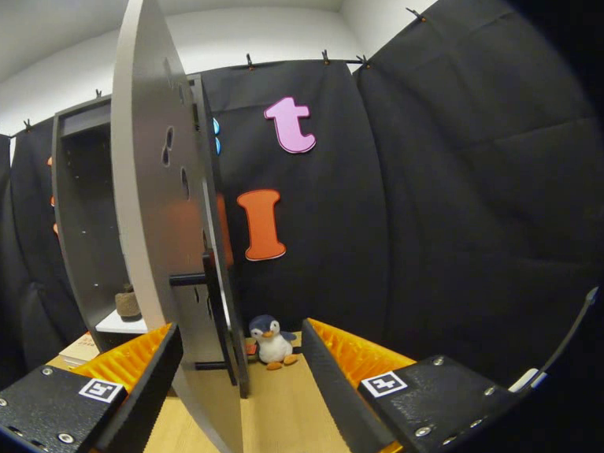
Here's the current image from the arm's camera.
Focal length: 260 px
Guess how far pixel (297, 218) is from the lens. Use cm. 96.8
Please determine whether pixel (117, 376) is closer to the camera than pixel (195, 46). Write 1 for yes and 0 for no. 1
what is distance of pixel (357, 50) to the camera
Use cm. 114.8
